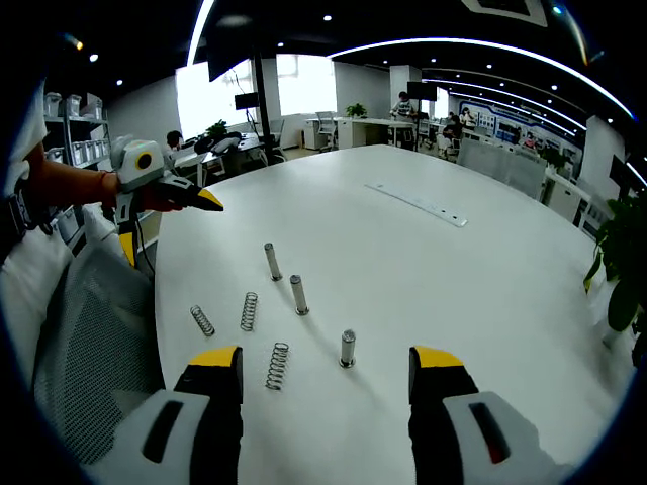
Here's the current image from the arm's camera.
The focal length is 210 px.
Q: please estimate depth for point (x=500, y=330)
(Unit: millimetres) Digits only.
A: 198
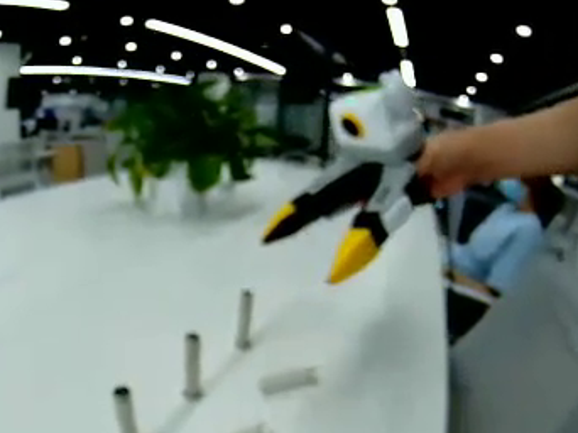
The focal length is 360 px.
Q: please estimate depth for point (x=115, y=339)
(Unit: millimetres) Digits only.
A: 311
